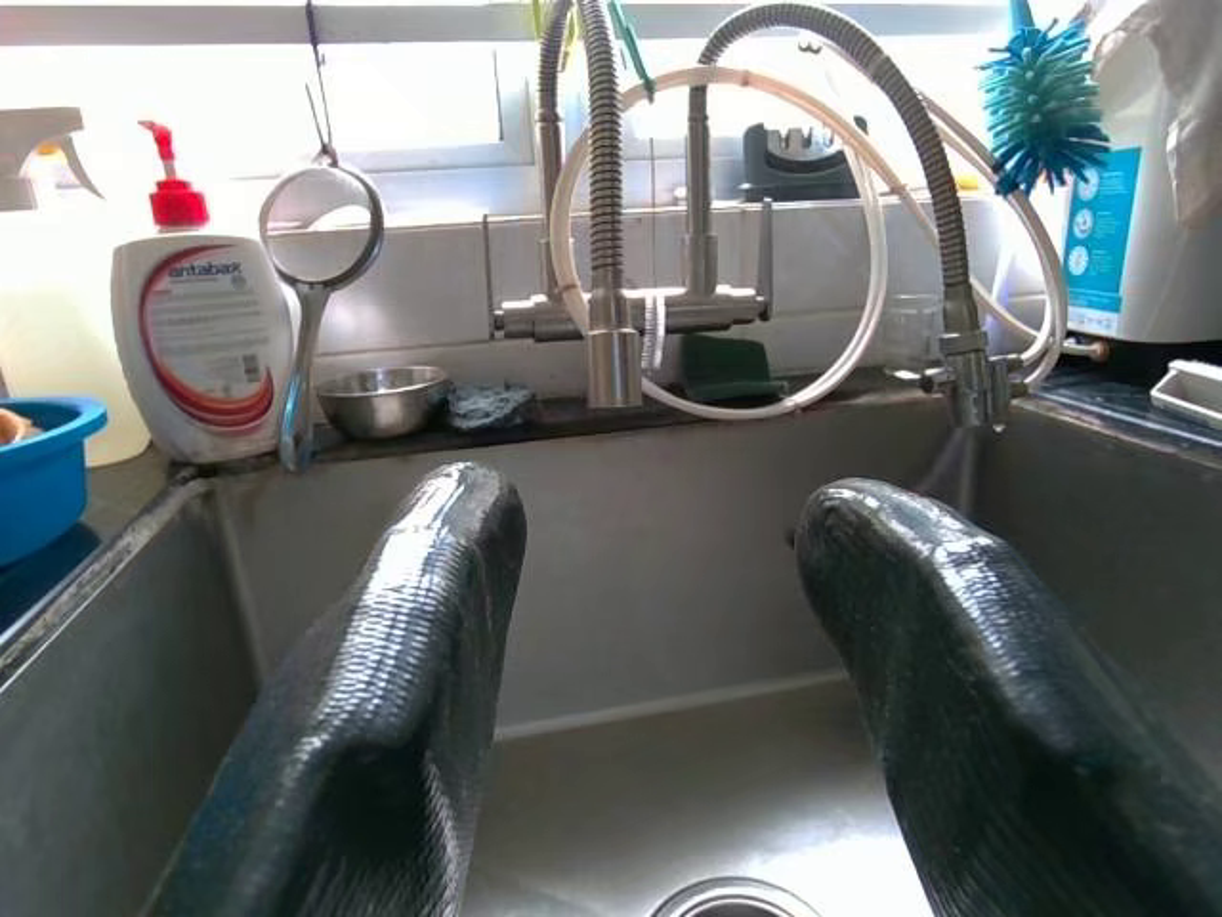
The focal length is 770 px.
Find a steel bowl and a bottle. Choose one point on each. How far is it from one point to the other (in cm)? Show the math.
Steel bowl: at (371, 402), depth ≈ 46.1 cm
Bottle: at (201, 306), depth ≈ 42.9 cm
Gap across the image ≈ 10.0 cm
Depth gap = 46.1 - 42.9 = 3.2 cm
Total distance = √(gap across the image² + depth gap²) = √(10.0² + 3.2²) = 10.5 cm
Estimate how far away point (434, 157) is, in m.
0.569
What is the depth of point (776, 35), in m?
0.462
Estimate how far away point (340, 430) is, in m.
0.472
